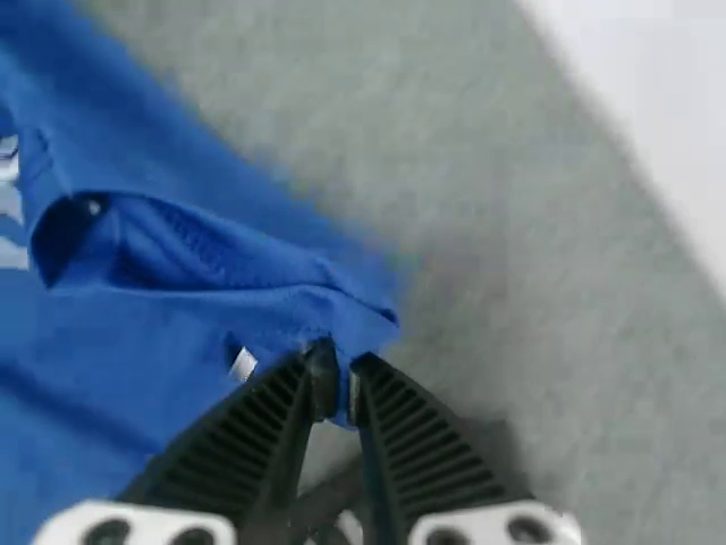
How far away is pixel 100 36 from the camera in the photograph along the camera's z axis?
23.7cm

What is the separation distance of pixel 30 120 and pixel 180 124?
62mm

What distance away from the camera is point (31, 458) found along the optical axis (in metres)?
0.217

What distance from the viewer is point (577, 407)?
1.178ft

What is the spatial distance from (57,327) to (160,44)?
0.142 meters

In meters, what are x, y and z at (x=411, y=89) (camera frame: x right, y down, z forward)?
(0.031, -0.107, 0.308)

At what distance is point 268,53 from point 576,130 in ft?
0.709

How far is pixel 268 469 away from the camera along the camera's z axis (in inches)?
3.52

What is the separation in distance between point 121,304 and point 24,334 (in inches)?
1.58

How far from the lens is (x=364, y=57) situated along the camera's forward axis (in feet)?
0.972

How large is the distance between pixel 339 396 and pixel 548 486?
0.283 m

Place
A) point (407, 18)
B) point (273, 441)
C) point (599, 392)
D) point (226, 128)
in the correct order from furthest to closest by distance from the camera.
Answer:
point (599, 392), point (407, 18), point (226, 128), point (273, 441)

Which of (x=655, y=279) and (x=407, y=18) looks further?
(x=655, y=279)

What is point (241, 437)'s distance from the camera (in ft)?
0.314

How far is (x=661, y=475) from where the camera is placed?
15.42 inches

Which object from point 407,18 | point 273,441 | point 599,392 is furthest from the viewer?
point 599,392

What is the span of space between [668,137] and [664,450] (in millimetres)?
233

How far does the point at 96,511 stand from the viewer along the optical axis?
71 millimetres

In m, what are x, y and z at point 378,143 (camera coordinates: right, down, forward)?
(0.011, -0.073, 0.299)

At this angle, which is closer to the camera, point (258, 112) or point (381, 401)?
point (381, 401)

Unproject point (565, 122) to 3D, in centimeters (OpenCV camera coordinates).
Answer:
(14.1, -10.0, 35.3)

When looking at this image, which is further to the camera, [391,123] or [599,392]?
[599,392]

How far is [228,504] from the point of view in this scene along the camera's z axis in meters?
0.080
